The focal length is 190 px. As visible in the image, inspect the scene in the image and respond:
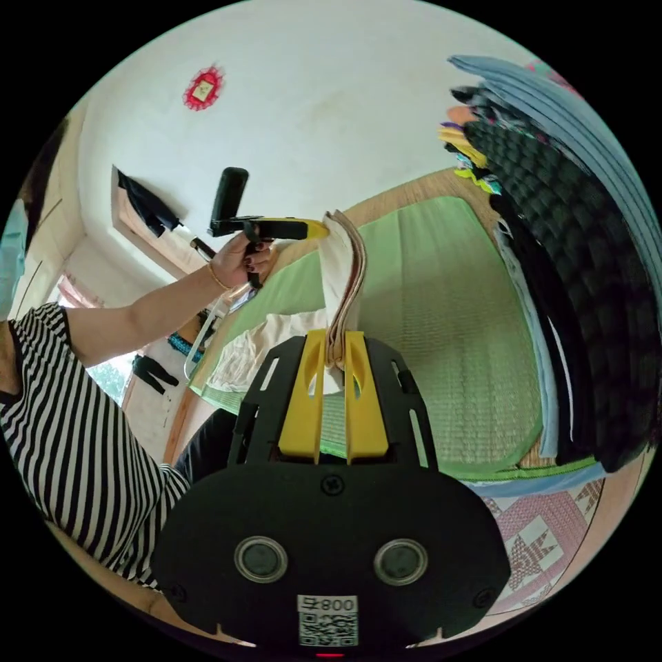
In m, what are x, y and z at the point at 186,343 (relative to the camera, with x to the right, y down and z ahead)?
(-2.648, 0.129, 2.877)

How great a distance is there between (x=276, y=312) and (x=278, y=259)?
2.210 ft

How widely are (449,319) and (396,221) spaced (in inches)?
22.09

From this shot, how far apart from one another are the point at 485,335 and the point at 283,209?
1436mm

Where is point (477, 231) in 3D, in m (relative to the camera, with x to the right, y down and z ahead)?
(0.439, -0.324, 0.453)

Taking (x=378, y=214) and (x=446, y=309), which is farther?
(x=378, y=214)

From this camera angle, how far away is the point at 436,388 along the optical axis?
1.143ft

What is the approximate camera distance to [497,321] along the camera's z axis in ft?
1.071

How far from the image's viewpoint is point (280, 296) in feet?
3.404

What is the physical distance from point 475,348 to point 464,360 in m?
0.035

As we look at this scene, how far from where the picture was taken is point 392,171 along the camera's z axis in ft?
2.661

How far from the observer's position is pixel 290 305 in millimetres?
897

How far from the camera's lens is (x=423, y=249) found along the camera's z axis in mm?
555

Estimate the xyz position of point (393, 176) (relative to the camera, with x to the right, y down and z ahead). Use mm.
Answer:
(321, -887, 833)

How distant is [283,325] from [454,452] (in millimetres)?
719

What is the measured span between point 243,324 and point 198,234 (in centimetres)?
128.3

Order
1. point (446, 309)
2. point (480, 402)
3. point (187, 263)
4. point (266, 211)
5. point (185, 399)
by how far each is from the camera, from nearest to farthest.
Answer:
point (480, 402)
point (446, 309)
point (266, 211)
point (187, 263)
point (185, 399)

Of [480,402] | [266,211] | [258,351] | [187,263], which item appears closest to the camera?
[480,402]

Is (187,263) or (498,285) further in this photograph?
(187,263)

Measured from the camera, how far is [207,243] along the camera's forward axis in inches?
63.50

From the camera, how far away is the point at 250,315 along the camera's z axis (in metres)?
1.178

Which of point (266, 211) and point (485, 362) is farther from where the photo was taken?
point (266, 211)

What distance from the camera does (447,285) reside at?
1.461 feet
